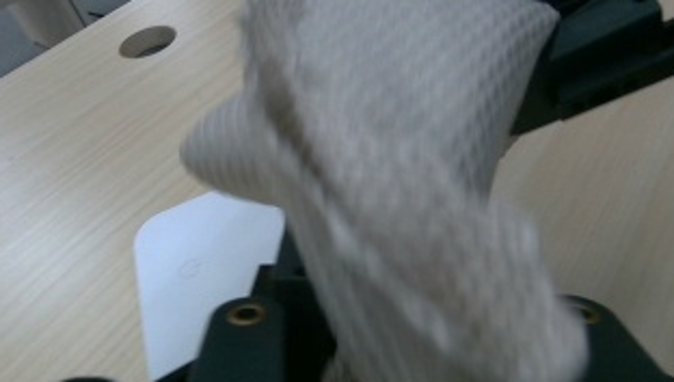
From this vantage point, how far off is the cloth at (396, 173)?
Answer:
Approx. 6.8 centimetres.
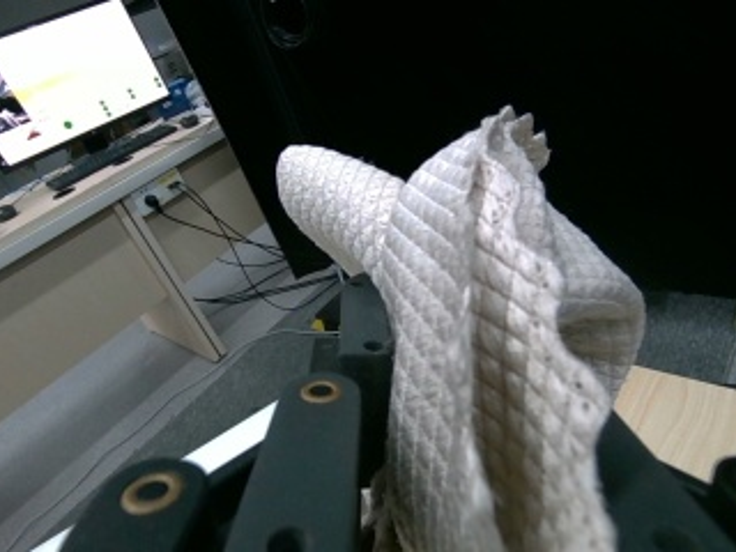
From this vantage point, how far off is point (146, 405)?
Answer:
Approx. 178.1 centimetres.
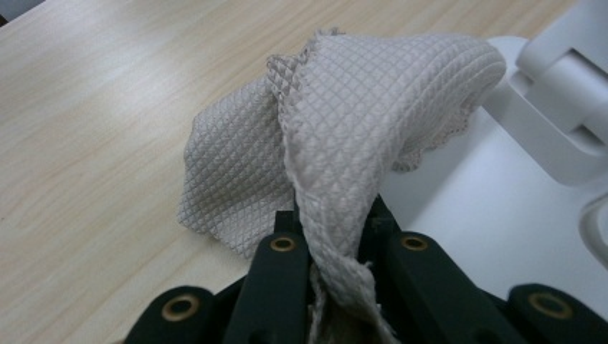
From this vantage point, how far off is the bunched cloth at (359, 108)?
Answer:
Approx. 7.9 centimetres.
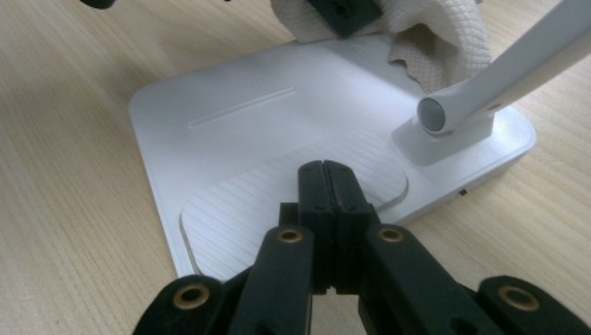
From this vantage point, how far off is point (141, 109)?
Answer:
Approx. 14.2 centimetres.
